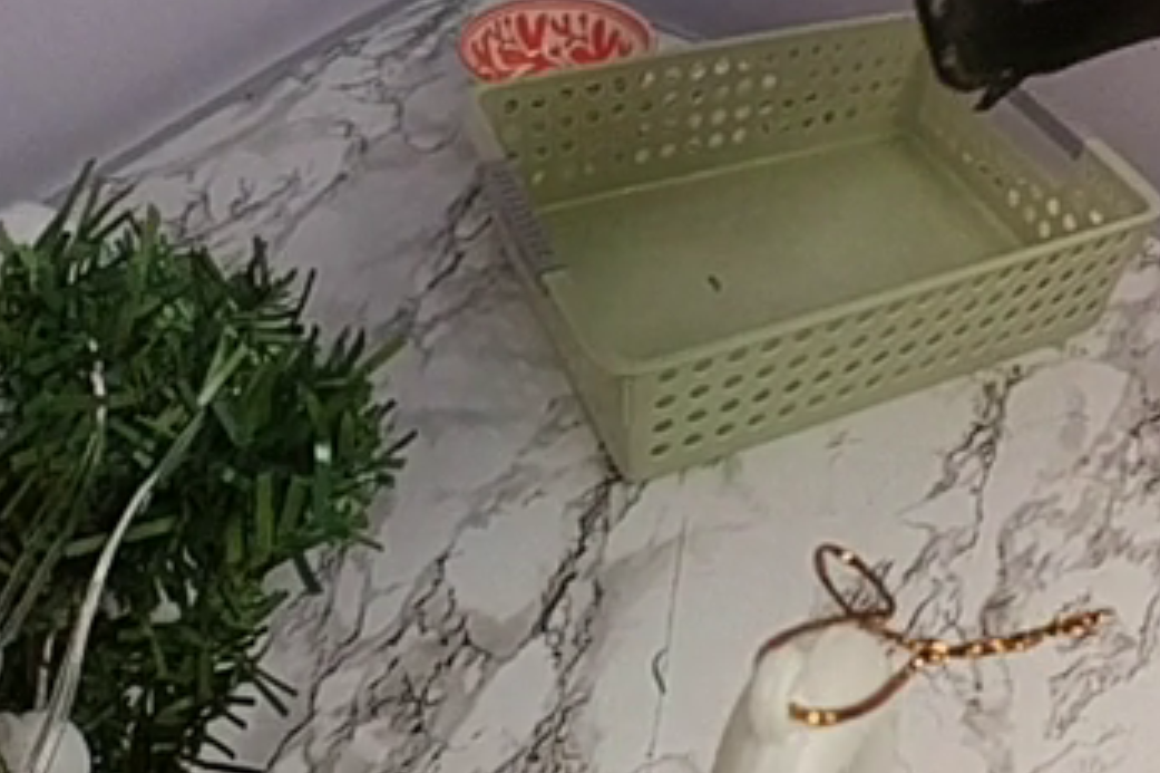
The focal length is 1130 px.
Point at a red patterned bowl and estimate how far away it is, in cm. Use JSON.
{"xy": [526, 38], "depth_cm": 66.7}
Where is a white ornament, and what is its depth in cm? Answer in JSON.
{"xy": [15, 731], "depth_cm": 13.0}
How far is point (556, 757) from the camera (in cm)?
37.8
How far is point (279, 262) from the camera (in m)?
0.557
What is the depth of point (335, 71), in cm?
69.7
